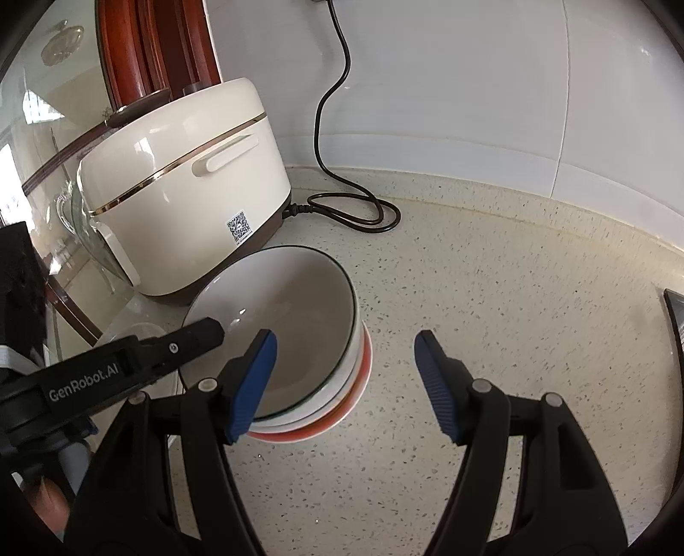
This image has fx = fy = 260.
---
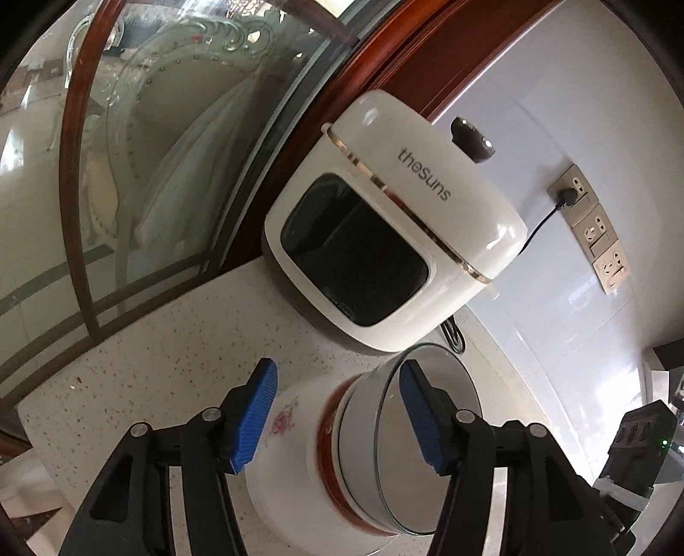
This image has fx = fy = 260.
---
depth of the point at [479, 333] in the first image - 20.3 cm
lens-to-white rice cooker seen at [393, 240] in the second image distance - 17.7 cm
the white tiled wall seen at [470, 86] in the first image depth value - 23.1 cm
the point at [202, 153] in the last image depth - 38.0 cm
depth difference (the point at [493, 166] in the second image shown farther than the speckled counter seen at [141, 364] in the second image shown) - 21.4 cm
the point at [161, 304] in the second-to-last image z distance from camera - 28.7 cm
